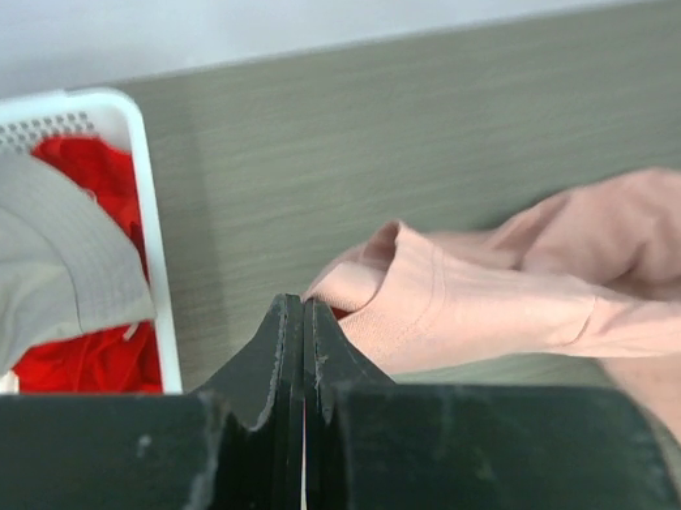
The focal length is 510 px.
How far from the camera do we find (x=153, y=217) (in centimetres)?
40.5

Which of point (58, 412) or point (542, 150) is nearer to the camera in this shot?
point (58, 412)

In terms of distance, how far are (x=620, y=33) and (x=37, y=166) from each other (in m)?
0.639

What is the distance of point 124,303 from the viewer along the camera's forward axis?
357mm

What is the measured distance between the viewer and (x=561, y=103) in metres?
0.577

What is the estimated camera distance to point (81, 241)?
394 mm

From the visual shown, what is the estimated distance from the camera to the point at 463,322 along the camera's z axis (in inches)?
9.19

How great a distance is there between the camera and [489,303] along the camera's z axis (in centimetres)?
23.9

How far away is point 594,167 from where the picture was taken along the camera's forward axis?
563 millimetres

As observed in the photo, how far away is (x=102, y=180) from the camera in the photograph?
1.473 feet

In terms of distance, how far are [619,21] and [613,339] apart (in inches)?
18.82

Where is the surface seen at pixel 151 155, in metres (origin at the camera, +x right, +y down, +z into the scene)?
(-0.198, -0.104, 0.526)

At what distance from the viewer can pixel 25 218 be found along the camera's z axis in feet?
1.281

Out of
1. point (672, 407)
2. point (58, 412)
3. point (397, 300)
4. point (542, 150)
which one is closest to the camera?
point (58, 412)

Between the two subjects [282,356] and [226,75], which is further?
[226,75]

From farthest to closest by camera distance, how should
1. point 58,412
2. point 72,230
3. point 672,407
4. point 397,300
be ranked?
point 672,407, point 72,230, point 397,300, point 58,412

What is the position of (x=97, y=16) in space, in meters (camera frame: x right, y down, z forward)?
(-0.220, -0.216, 0.443)

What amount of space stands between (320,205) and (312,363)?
17.40 inches

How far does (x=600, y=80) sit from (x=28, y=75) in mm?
621

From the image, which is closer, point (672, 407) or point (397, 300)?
point (397, 300)

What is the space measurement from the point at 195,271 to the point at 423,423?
493mm

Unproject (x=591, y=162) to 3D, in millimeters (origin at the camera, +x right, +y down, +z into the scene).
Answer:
(272, -101, 564)

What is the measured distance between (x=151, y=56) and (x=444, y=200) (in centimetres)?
34.1
